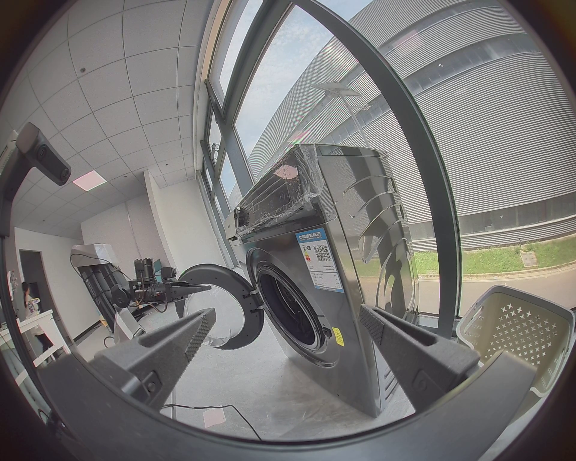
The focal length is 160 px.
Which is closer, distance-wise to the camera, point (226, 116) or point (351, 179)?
point (351, 179)

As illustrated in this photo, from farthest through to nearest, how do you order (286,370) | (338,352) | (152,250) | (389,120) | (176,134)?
(152,250), (176,134), (286,370), (389,120), (338,352)

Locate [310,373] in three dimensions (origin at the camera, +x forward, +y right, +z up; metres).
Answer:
(0.538, 0.101, -0.639)

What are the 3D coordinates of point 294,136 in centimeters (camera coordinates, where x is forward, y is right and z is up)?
(95.2, 4.4, 62.8)

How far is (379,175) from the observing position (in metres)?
0.35

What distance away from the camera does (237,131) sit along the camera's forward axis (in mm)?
1615

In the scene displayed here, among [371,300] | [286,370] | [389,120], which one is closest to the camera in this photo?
[371,300]

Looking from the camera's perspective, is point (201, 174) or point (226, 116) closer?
point (226, 116)

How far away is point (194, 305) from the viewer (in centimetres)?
62.0

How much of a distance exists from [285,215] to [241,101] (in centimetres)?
170.0

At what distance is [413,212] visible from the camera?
1.757ft

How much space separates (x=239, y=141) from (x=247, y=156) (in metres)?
0.24

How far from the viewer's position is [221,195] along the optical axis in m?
2.98

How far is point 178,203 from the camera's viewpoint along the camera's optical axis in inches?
154.22

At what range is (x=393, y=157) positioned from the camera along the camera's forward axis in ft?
1.74

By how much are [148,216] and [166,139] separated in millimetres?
2294

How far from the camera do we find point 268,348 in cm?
89.5

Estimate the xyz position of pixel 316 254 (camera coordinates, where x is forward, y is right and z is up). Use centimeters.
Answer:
(25.2, 4.7, -4.0)

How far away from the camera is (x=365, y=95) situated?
507mm

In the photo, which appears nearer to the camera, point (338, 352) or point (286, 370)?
point (338, 352)

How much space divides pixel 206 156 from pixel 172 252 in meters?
2.24

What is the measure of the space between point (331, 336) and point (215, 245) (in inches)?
181.03

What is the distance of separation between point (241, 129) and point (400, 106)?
5.472ft
